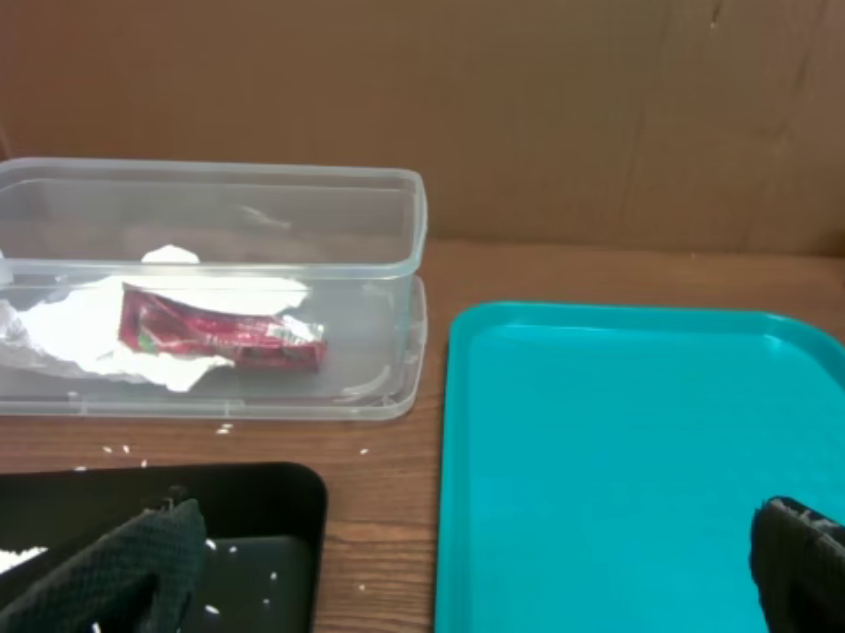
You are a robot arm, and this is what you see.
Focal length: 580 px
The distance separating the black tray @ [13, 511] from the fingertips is 27.2 cm.
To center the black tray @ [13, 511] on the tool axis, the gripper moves 21.2 cm to the left and 12.0 cm down.
